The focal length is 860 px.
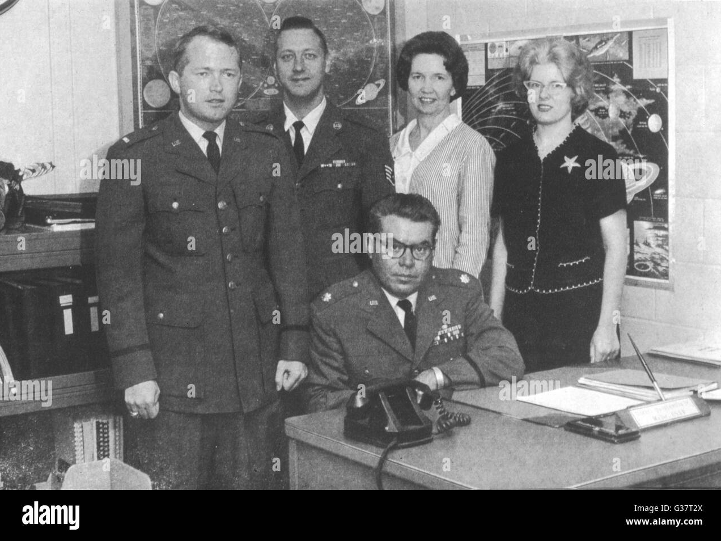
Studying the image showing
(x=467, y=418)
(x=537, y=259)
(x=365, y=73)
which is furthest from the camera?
(x=365, y=73)

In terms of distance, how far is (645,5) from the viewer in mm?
2561

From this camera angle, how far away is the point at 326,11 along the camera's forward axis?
308 cm

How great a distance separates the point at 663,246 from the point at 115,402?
1726 millimetres

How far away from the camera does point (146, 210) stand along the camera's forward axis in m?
2.18

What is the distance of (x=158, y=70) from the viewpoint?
8.98 feet

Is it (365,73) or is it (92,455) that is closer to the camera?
(92,455)

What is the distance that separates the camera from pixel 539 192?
8.38 feet

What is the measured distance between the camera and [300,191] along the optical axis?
256cm

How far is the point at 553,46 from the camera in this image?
8.28 ft

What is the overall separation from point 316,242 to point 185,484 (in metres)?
0.78

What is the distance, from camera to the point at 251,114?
9.62ft

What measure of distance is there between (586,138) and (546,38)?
454 millimetres

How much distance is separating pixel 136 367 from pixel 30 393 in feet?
1.57

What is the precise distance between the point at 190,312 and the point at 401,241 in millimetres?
578

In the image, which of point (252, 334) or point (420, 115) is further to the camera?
point (420, 115)

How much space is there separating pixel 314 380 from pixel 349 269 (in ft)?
2.00

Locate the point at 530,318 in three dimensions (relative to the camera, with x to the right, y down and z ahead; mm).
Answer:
(508, 143, 2585)

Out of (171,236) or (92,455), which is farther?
(92,455)

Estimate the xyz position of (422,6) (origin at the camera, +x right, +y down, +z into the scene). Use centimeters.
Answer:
(23, -98, 322)

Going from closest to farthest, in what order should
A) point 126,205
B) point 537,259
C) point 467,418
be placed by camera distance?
point 467,418 < point 126,205 < point 537,259

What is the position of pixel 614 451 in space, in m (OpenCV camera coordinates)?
(0.46, 0.33, 1.58)

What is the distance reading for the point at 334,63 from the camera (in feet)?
10.3
